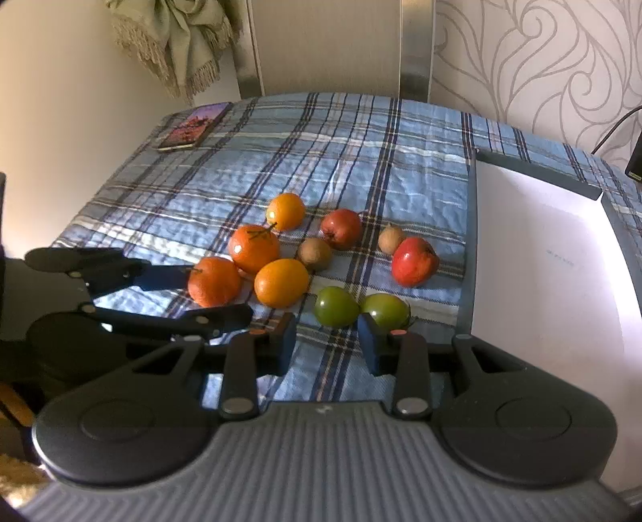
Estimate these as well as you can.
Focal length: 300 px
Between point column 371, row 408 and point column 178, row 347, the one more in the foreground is point column 371, row 408.
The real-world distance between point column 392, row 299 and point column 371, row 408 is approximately 0.13 metres.
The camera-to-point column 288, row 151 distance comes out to 0.35 metres.
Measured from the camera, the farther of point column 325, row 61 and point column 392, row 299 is point column 325, row 61.
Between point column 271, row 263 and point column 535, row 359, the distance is 0.20 metres.
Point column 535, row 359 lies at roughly 0.15 metres from the camera.
